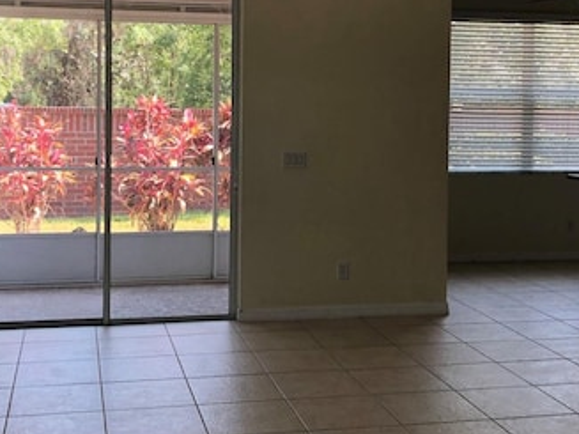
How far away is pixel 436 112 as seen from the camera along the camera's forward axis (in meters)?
5.86

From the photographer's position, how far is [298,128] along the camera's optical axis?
5660 mm

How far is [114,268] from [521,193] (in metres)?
3.99

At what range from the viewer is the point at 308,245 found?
19.0ft

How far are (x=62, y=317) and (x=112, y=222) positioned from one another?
2.29ft

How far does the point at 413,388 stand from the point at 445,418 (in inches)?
16.7

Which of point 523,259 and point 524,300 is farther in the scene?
point 523,259

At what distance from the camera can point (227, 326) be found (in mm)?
5597

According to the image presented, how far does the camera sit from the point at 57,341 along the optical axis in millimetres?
5245

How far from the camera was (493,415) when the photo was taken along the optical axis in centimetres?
410

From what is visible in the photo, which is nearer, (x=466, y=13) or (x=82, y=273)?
(x=82, y=273)

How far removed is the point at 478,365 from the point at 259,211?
5.60ft

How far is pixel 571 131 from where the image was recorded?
8.08 m

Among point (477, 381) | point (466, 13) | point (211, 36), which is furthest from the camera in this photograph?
point (466, 13)

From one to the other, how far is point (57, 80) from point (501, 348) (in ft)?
10.7

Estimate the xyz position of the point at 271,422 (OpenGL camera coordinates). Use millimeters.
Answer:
(-81, -918, -3960)

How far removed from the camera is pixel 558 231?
8.17m

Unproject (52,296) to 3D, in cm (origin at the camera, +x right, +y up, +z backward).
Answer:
(-165, -55, -599)

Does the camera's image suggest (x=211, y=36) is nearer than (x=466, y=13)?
Yes

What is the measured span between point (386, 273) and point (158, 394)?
84.5 inches

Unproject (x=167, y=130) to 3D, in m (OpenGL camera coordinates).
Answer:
(-0.83, 0.59, -5.77)

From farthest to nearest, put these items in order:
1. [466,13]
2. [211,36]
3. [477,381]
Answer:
[466,13] > [211,36] > [477,381]

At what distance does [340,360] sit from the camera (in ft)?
16.2
